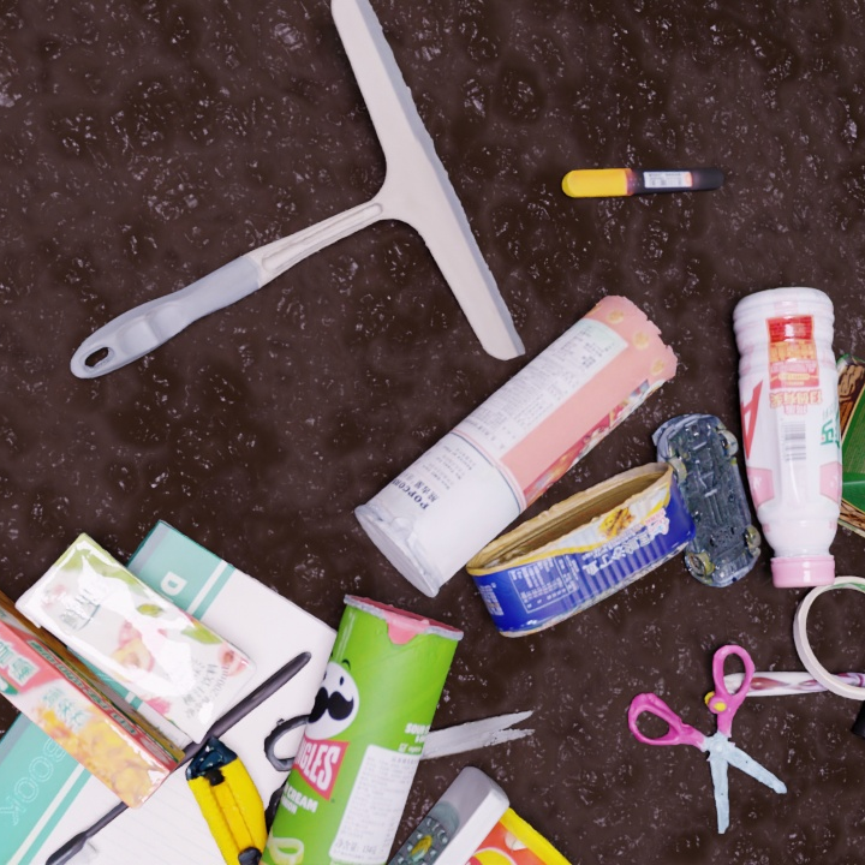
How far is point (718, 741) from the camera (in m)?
0.741
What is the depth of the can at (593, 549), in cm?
69.7
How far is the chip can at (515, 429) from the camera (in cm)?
68.7
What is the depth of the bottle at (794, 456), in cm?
74.1
